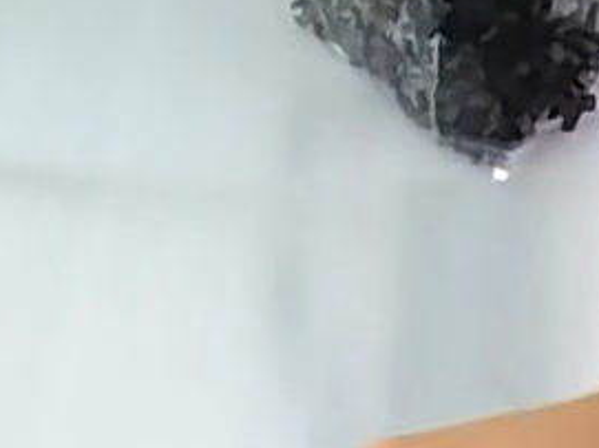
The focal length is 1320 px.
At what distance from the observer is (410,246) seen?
615 millimetres

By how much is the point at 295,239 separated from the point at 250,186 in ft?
0.134

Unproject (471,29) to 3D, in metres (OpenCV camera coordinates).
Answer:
(0.082, -0.093, 0.622)

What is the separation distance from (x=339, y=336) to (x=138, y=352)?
0.091 m

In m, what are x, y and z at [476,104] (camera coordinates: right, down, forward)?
(0.087, -0.059, 0.645)

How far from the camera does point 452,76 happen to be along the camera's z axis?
643 mm

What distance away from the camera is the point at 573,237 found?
2.044 ft

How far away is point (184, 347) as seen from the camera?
605mm

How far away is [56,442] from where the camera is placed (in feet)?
1.963

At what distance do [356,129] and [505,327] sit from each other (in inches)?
4.92

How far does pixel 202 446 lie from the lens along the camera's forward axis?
60.0cm

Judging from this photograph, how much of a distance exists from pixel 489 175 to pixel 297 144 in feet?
0.325

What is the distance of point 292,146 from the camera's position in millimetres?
657

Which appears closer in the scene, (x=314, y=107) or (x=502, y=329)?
(x=502, y=329)

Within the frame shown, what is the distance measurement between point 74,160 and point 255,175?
9.5 cm

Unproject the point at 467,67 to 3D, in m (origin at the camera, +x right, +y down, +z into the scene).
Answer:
(0.082, -0.076, 0.637)

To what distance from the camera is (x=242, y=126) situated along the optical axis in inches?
26.35

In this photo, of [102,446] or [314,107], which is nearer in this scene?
[102,446]

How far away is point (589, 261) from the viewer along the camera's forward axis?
622mm

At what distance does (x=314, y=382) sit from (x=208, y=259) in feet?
0.252
